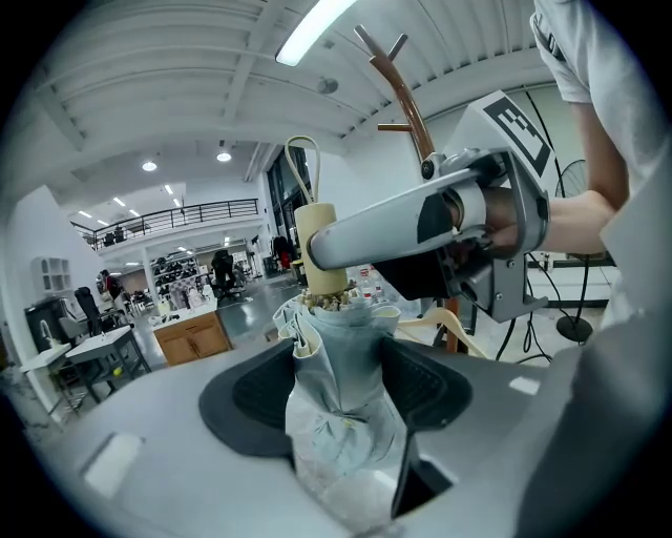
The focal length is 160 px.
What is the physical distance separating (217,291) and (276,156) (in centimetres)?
483.9

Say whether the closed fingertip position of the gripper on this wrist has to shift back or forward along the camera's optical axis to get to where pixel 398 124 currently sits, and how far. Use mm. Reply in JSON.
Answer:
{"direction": "forward", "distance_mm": 171}

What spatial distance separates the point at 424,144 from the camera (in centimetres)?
26.2

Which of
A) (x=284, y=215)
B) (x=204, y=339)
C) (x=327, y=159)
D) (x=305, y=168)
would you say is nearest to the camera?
(x=204, y=339)

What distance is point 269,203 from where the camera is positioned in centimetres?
575.7

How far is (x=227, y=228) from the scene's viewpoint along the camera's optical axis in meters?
5.376

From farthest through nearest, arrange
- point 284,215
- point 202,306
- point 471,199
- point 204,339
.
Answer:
point 284,215 → point 202,306 → point 204,339 → point 471,199

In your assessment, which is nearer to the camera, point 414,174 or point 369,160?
point 414,174

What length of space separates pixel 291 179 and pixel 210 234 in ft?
12.669

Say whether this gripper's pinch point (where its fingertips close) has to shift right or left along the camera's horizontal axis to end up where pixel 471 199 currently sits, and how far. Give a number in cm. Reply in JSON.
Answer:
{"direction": "right", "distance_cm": 6.6}

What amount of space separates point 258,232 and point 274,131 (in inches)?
217.18

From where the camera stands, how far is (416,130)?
259 mm

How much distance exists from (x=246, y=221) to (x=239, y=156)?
8.261ft

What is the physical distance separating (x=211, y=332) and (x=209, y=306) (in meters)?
0.244

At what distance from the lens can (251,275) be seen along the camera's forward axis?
6.023 m

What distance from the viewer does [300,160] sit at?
3.903 metres

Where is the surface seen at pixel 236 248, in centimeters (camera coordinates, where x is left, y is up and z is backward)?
(420.8, 69.0, -588.4)

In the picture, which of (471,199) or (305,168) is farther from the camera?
(305,168)

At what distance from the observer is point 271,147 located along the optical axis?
424.4cm

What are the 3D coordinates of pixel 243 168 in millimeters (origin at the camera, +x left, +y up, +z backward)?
(3863, 3913, -5263)

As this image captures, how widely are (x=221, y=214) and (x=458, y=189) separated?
7085 millimetres

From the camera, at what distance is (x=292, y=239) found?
17.340 ft

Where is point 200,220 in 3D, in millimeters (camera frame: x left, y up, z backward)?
(5097, 1660, -4621)

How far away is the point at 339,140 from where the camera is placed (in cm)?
230.2

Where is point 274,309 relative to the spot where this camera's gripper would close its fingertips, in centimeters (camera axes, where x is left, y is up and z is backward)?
(98.1, -62.1, -215.6)

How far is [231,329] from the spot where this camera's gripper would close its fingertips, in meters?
2.339

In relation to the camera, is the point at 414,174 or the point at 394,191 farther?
the point at 394,191
